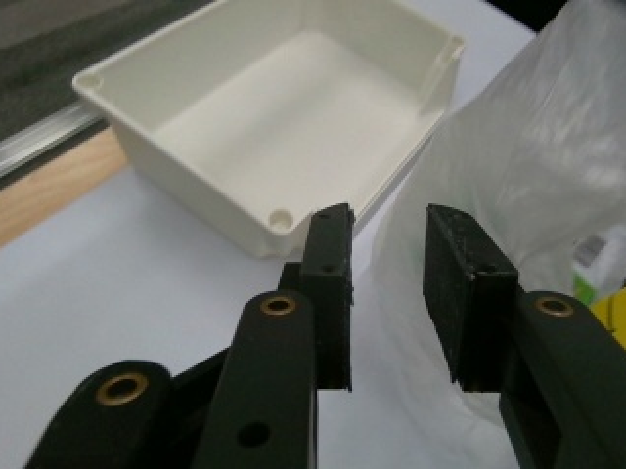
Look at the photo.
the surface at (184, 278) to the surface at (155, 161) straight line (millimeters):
90
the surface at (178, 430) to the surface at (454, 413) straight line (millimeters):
287
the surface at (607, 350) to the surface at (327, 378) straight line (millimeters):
48
